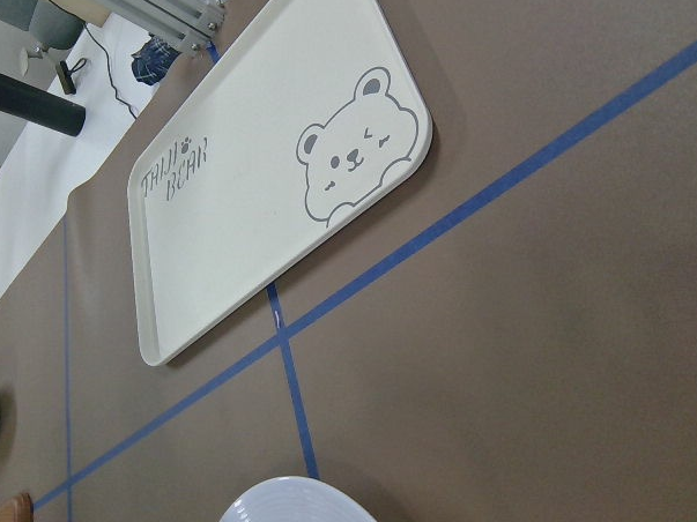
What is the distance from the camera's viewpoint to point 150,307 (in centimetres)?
56.5

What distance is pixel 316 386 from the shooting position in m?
0.389

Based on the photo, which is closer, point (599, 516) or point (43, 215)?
point (599, 516)

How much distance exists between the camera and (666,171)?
26.1 cm

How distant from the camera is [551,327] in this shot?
28.3cm

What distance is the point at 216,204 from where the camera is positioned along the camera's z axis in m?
0.524

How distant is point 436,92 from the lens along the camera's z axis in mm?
367

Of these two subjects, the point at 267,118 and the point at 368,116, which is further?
the point at 267,118

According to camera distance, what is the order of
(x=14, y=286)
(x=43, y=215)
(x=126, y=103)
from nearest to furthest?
(x=14, y=286), (x=126, y=103), (x=43, y=215)

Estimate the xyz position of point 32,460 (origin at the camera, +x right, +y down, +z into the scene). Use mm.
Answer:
(-424, 268, 714)

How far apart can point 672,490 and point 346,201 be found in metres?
0.264

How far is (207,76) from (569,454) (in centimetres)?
49.2

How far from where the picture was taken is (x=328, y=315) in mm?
394

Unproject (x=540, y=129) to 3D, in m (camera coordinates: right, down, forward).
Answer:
(0.111, -0.076, 0.310)

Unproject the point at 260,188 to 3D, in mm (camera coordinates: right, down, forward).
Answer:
(-79, -65, 479)

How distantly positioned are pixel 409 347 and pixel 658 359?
0.140 meters

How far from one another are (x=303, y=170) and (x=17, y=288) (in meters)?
0.698

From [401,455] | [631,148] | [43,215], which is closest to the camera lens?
[631,148]

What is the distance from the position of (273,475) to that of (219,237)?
224 millimetres

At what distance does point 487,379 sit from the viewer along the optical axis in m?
0.301

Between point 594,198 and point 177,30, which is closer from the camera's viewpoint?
point 594,198

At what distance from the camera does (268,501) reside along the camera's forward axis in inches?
13.67

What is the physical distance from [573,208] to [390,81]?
0.578 ft
